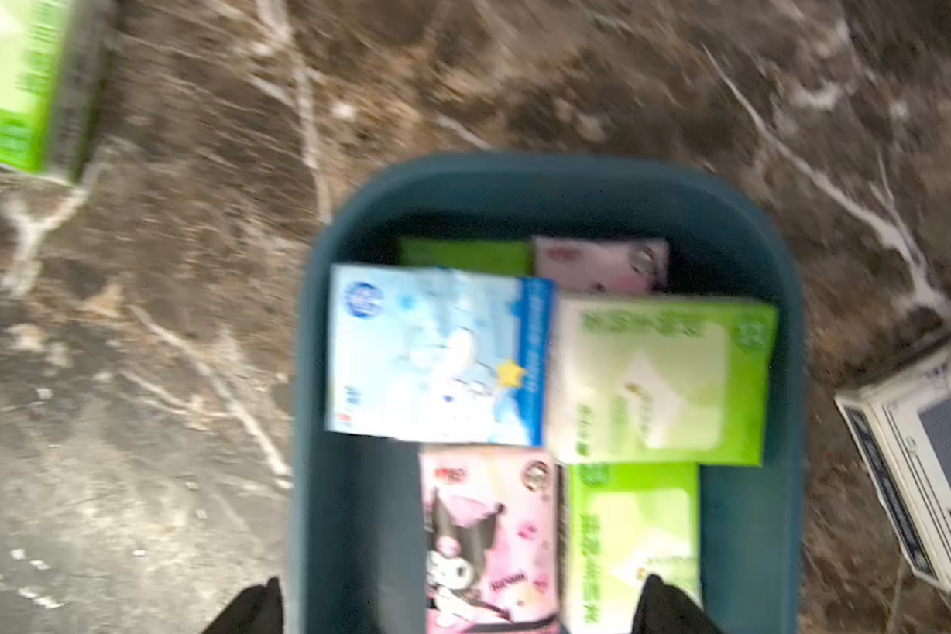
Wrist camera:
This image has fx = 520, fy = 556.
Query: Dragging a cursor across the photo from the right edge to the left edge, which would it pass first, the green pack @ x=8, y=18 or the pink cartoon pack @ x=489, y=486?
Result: the pink cartoon pack
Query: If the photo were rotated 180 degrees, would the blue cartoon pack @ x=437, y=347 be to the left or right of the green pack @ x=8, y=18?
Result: left
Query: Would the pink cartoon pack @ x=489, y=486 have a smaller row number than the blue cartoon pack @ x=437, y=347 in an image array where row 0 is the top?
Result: no
